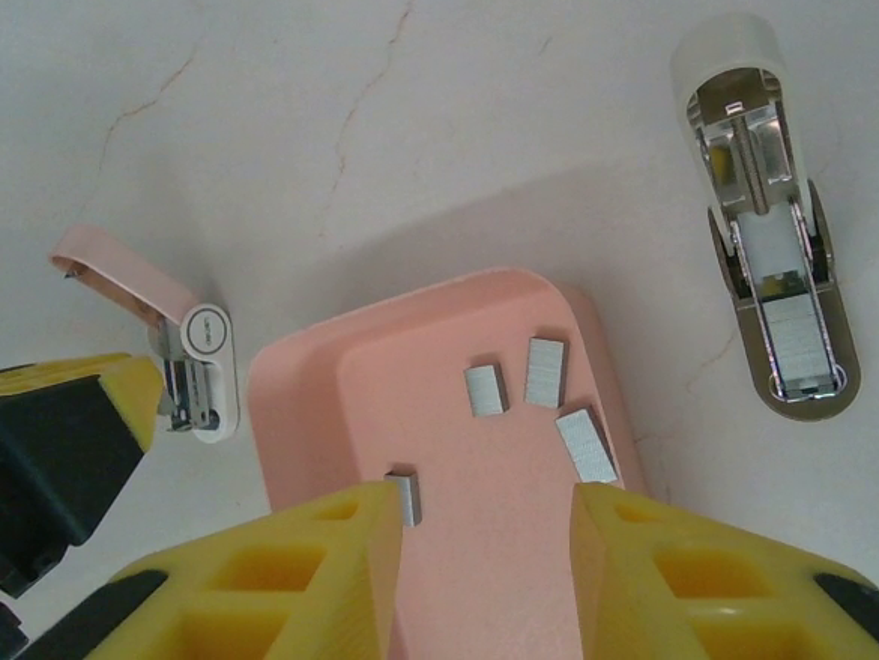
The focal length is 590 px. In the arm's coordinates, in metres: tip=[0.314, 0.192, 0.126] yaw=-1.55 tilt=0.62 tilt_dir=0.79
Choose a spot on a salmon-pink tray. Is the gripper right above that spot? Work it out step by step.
Salmon-pink tray: pixel (301, 375)
Where the gripper would land: (636, 390)
Gap right in the image ≈ -0.125 m
Gap up in the image ≈ -0.001 m
Image right, in the arm's axes = (cos(yaw), sin(yaw)) = (cos(-1.55), sin(-1.55)) = (0.021, -1.000)
Image up, in the arm's axes = (-sin(yaw), cos(yaw)) = (1.000, 0.021)
Move = gap right × image right + gap up × image up = -0.125 × (0.021, -1.000) + (-0.001) × (1.000, 0.021) = (-0.004, 0.125) m
Goal = tip + move = (0.314, 0.192) + (-0.004, 0.125) = (0.310, 0.317) m
Distance to move = √((-0.004)² + 0.125²) = 0.125 m
Lined up (within 0.02 m)? 0.125 ≥ 0.02, so no
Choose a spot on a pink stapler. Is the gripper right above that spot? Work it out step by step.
Pink stapler: pixel (135, 292)
Where the gripper would land: (636, 390)
Gap right in the image ≈ -0.194 m
Gap up in the image ≈ 0.030 m
Image right, in the arm's axes = (cos(yaw), sin(yaw)) = (cos(-1.55), sin(-1.55)) = (0.021, -1.000)
Image up, in the arm's axes = (-sin(yaw), cos(yaw)) = (1.000, 0.021)
Move = gap right × image right + gap up × image up = -0.194 × (0.021, -1.000) + 0.030 × (1.000, 0.021) = (0.026, 0.195) m
Goal = tip + move = (0.314, 0.192) + (0.026, 0.195) = (0.340, 0.387) m
Distance to move = √(0.026² + 0.195²) = 0.197 m
Lined up (within 0.02 m)? 0.197 ≥ 0.02, so no
